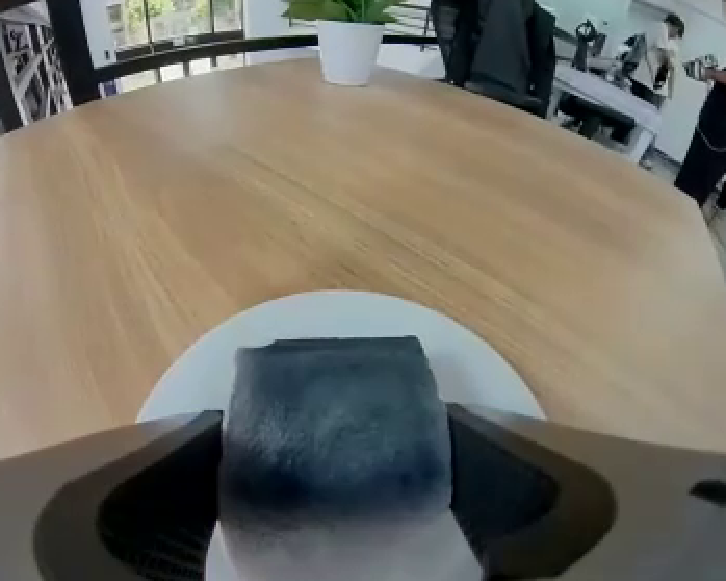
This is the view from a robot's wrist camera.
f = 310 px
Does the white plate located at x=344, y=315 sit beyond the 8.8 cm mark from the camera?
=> yes
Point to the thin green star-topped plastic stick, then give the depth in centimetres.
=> The camera can't see the thin green star-topped plastic stick from here.
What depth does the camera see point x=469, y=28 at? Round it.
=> Depth: 87 cm.
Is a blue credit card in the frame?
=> no
